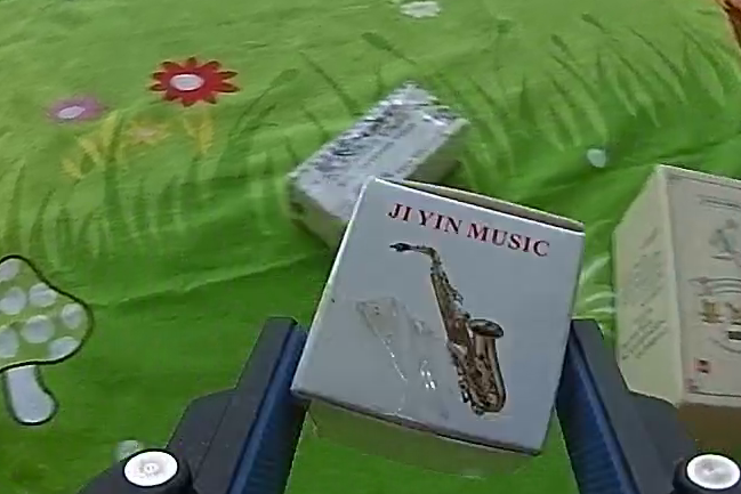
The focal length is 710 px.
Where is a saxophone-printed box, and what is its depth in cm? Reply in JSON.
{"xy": [441, 322], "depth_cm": 10.7}
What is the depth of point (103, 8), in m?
0.34
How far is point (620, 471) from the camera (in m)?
0.08
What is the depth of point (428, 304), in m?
0.11
